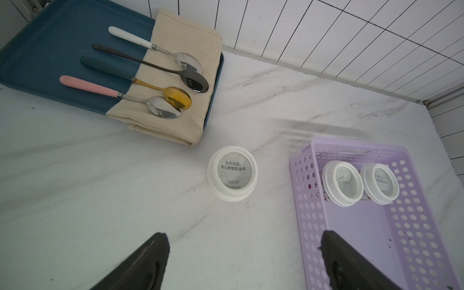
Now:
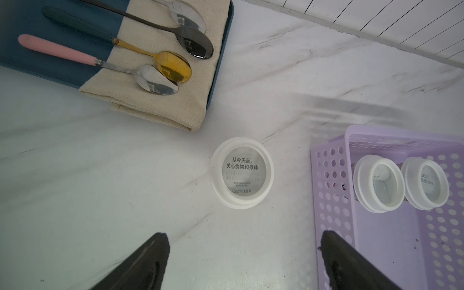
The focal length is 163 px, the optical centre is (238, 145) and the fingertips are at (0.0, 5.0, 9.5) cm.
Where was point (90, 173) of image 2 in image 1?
[104, 181]
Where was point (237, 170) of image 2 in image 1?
[229, 170]
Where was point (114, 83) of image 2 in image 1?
[132, 109]
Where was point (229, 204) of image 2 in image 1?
[224, 196]
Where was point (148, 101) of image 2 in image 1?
[158, 122]
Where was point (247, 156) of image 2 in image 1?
[237, 161]
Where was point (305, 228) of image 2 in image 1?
[290, 229]
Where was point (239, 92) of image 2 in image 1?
[229, 117]
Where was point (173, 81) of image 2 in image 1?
[177, 108]
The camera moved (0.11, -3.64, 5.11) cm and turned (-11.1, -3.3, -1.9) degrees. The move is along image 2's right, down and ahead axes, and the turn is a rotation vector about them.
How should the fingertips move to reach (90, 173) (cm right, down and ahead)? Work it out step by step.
Match in image 1: (104, 181)
Lens distortion: small
Corrected for the turn = (104, 181) rotated by (11.1, 3.3, 1.9) degrees = (121, 144)
Shift in x = 121 - 90 = 31 px
Pixels from centre = 121 - 238 = -117 px
Depth = (focal length × move right - pixels from centre × move ahead) / shift = (163 × 0.11 - (-117) × 5.11) / 31 = (17.93 - (-597.87)) / 31 = 615.8 / 31 = 19.9 cm
Right of the camera ≈ -18.2 cm
Down from the camera ≈ 3.2 cm
From the fingertips = (right, down, depth) - fingertips = (-18.2, 3.2, 19.9) - (0.0, 5.0, 9.5) = (-18.2, -1.8, 10.4) cm
Between the fingers? no
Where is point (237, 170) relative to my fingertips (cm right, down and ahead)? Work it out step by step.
Match in image 1: (229, 170)
Lens distortion: small
Corrected for the turn = (229, 170) rotated by (11.1, 3.3, 1.9) degrees = (238, 138)
Shift in y = 138 - 170 = -32 px
Pixels from centre = 138 - 145 = -7 px
Depth = (focal length × move down - pixels from centre × move ahead) / shift = (163 × (-3.64) - (-7) × 5.11) / (-32) = (-593.32 - (-35.77)) / (-32) = -557.55 / (-32) = 17.4 cm
Right of the camera ≈ -0.1 cm
Down from the camera ≈ 2.5 cm
From the fingertips = (right, down, depth) - fingertips = (-0.1, 2.5, 17.4) - (0.0, 5.0, 9.5) = (-0.1, -2.5, 7.9) cm
Between the fingers? no
